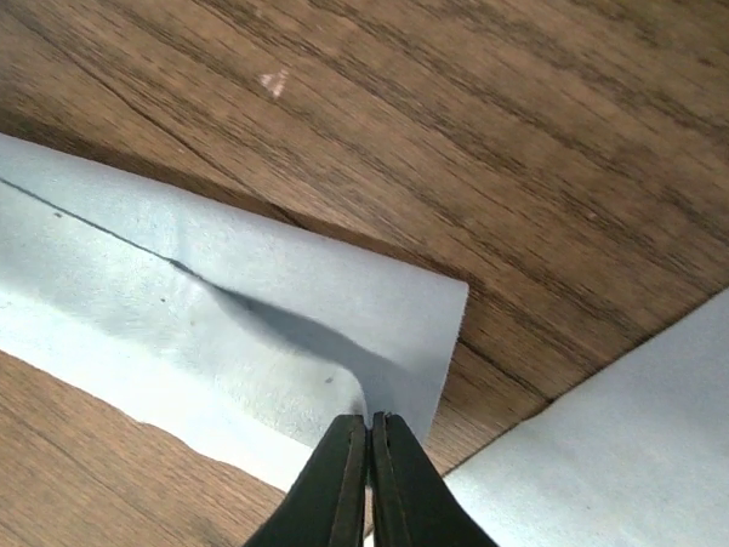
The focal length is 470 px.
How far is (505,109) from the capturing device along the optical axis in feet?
0.294

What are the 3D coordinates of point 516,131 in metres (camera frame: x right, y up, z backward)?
(0.029, 0.027, -0.090)

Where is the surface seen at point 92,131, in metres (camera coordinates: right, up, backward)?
(-0.063, 0.033, -0.108)

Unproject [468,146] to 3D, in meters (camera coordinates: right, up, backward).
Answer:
(0.020, 0.025, -0.093)

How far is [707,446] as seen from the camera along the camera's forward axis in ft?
0.317

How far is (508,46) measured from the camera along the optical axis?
8.7 cm

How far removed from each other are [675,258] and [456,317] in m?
0.043

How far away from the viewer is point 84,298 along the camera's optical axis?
11.5 cm

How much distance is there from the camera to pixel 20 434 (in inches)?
5.36

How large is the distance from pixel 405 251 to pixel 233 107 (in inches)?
1.88

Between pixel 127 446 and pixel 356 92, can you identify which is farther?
pixel 127 446

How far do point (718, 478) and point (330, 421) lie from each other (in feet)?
0.271

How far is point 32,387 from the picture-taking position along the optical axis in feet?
0.429

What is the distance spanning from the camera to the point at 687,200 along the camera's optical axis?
87mm

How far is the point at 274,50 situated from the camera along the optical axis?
96 mm

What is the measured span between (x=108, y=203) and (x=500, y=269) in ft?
0.292

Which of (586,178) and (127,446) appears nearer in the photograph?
(586,178)

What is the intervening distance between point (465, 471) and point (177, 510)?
0.081 m

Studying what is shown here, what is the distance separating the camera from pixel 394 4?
89 mm

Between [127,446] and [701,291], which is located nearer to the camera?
[701,291]
